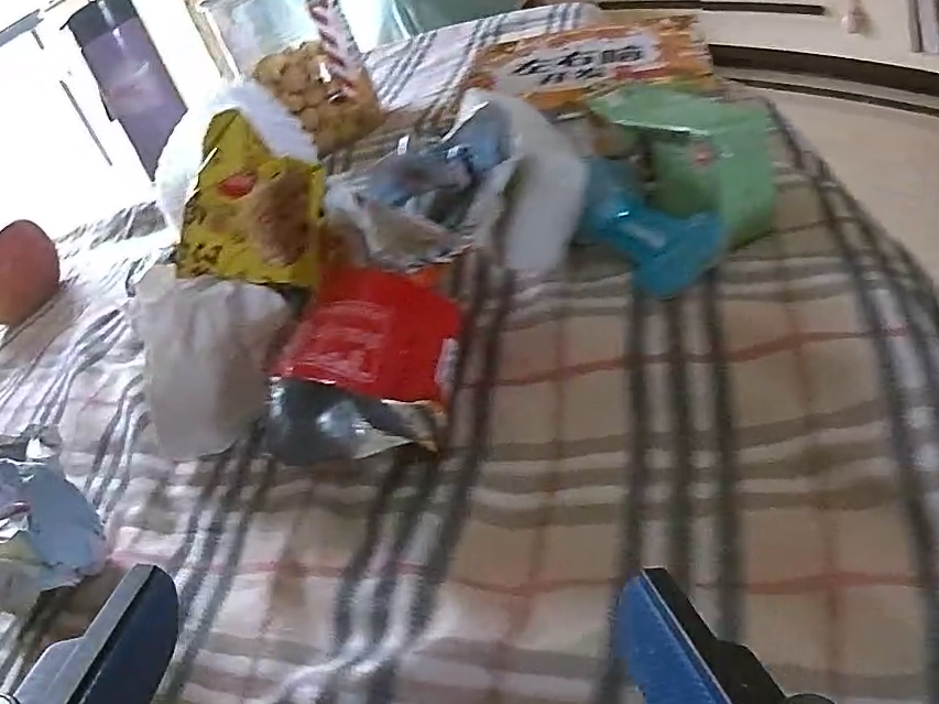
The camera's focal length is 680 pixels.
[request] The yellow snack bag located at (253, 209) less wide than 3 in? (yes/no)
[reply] Yes.
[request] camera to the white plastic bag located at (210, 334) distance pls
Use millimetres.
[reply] ~238 mm.
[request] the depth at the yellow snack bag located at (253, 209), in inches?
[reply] ~8.6 in.
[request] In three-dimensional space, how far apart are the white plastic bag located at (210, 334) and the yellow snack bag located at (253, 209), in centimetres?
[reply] ~4.8 cm.
